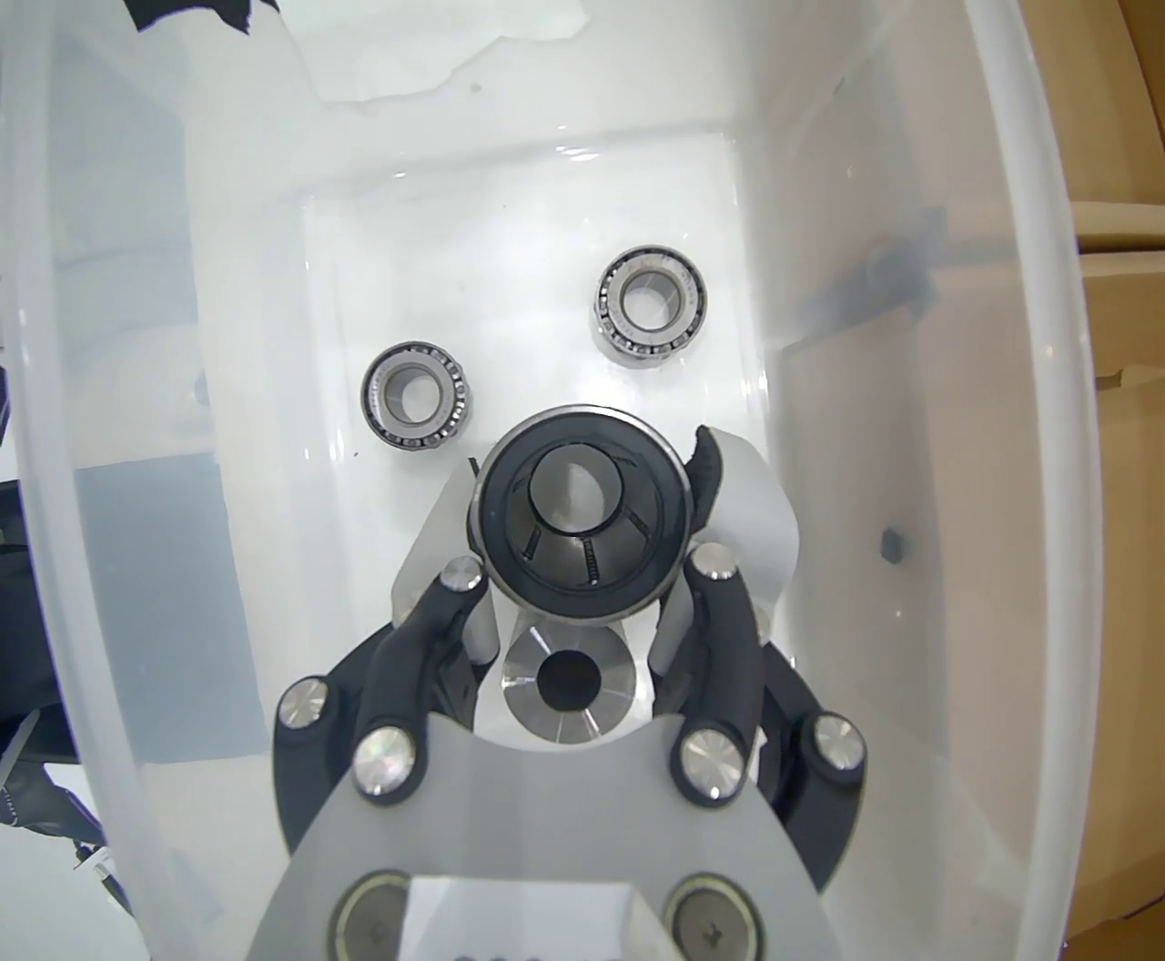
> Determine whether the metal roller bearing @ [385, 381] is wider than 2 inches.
Nope
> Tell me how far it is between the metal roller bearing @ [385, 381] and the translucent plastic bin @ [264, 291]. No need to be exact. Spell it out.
Three inches
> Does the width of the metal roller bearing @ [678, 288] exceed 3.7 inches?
Nope
